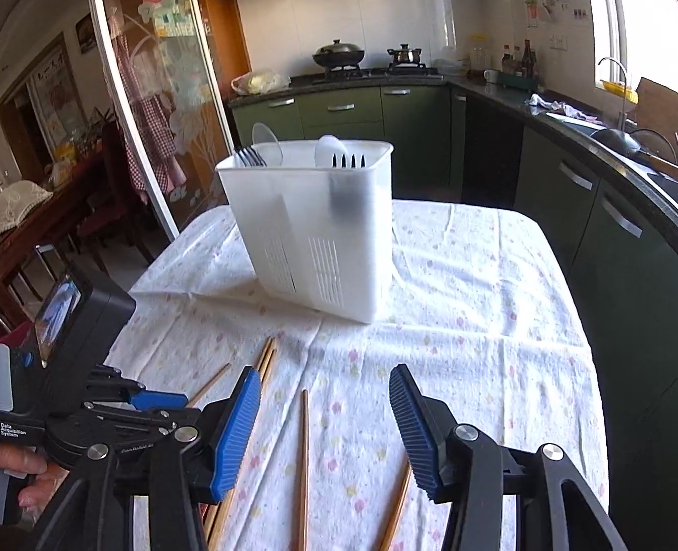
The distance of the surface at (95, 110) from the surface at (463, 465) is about 306.6 cm.
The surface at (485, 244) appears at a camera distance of 37.2 cm.
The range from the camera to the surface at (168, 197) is 110.8 cm.
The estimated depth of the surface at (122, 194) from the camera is 140.9 cm.
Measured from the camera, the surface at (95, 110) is 173.8 cm away.
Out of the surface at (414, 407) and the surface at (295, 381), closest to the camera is the surface at (414, 407).
